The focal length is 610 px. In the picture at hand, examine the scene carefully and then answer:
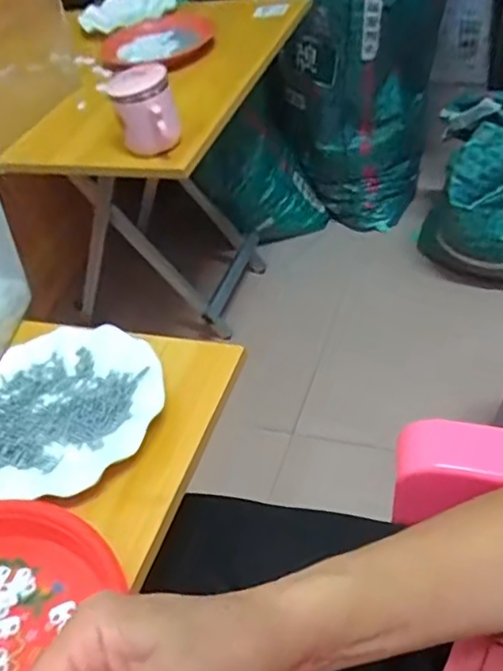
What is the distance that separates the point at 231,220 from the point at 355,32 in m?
0.42

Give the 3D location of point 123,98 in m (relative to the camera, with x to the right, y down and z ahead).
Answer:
(-0.152, -0.280, 0.786)

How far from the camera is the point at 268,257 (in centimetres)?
140.1

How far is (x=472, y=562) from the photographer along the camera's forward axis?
0.29 metres

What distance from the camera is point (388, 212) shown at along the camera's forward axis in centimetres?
140.0

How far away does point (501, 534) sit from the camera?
11.76 inches

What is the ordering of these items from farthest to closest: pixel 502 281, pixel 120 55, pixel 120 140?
pixel 502 281 > pixel 120 55 > pixel 120 140

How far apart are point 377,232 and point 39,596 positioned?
115.0 cm

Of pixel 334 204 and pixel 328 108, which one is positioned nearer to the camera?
pixel 328 108

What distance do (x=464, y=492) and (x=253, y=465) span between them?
0.70 m

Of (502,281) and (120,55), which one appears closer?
(120,55)

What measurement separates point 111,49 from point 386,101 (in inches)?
21.06

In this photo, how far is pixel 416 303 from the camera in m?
1.33

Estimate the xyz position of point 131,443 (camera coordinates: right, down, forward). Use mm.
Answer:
(-96, 87, 483)

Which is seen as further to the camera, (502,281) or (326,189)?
(326,189)

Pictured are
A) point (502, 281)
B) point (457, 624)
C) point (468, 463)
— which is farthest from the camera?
point (502, 281)

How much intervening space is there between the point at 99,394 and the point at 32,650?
217 mm

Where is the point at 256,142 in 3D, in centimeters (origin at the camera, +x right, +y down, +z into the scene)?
(1.2, -39.2, 132.8)

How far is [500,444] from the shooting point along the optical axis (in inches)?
17.50

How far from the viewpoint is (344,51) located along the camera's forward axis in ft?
3.91

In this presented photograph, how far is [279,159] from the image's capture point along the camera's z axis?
1.36m

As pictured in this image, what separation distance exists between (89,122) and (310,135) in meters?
0.55

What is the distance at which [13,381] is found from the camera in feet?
1.82
